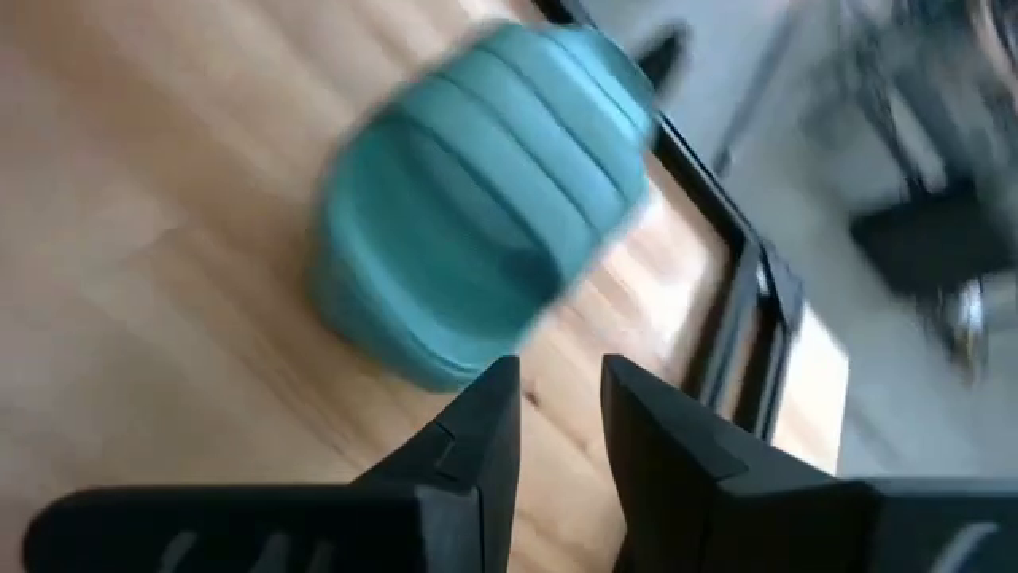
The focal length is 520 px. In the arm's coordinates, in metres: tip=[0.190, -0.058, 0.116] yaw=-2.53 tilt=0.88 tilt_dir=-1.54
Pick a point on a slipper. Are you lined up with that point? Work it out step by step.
Slipper: at (476, 201)
Where the gripper would land if it went straight down: (363, 424)
Error right in the image ≈ 0.008 m
Error up in the image ≈ 0.072 m
Image right, in the arm's axes = (cos(yaw), sin(yaw)) = (cos(-2.53), sin(-2.53)) = (-0.819, -0.574)
Image up, in the arm's axes = (-sin(yaw), cos(yaw)) = (0.574, -0.819)
Move = error right × image right + error up × image up = 0.008 × (-0.819, -0.574) + 0.072 × (0.574, -0.819) = (0.035, -0.064) m
Goal = tip + move = (0.190, -0.058) + (0.035, -0.064) = (0.225, -0.122) m
Distance to move = √(0.035² + (-0.064)²) = 0.073 m
Lined up (within 0.02 m)? 0.073 ≥ 0.02, so no
